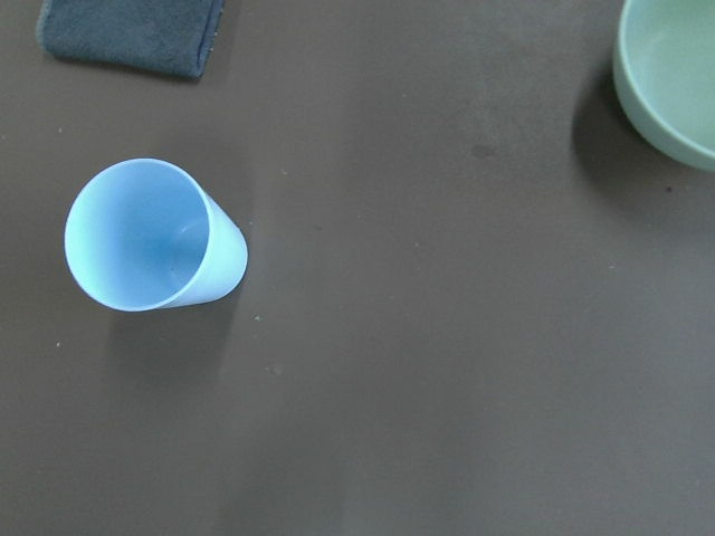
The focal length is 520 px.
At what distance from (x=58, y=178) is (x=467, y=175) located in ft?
0.909

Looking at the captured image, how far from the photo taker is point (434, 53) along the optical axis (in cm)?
33.4

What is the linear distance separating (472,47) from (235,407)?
0.272 metres

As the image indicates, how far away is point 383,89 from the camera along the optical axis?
1.099ft

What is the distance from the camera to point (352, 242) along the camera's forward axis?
32.4 cm

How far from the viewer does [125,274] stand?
11.60 inches

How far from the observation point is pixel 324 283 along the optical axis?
323 mm

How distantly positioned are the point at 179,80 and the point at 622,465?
0.366m

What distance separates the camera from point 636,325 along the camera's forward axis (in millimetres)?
296

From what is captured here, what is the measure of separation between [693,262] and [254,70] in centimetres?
29.8

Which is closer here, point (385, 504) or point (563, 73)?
point (385, 504)

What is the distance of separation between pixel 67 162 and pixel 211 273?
0.173m

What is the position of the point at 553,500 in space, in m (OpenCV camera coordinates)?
(0.109, 0.132, 0.289)

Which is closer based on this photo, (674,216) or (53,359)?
(674,216)

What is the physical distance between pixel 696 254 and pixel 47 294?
1.335ft

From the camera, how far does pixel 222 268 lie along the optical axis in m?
0.281

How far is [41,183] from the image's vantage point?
357 mm

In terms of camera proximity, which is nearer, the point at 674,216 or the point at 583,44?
the point at 674,216

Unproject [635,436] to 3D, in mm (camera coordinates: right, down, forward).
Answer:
(155, 95, 289)

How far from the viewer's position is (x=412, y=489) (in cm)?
30.0

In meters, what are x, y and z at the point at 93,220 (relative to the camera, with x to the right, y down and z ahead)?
(-0.140, -0.024, 0.272)
